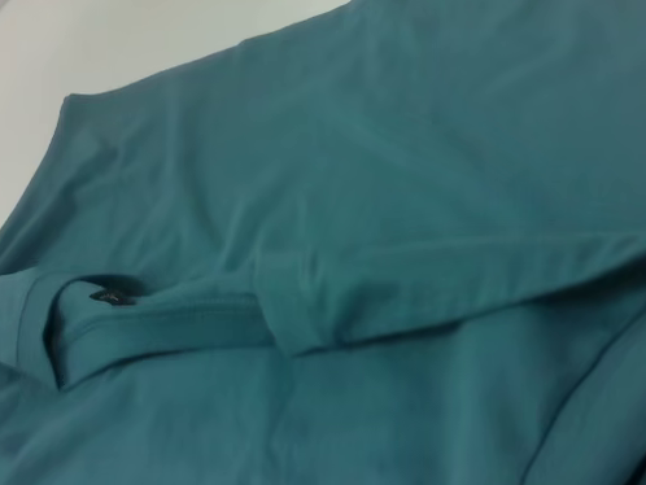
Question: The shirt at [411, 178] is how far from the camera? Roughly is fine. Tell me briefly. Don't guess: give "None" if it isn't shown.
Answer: Around 40 cm.

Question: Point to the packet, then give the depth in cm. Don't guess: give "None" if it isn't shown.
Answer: None

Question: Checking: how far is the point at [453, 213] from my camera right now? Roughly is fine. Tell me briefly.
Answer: The camera is 36 cm from the point at [453, 213].

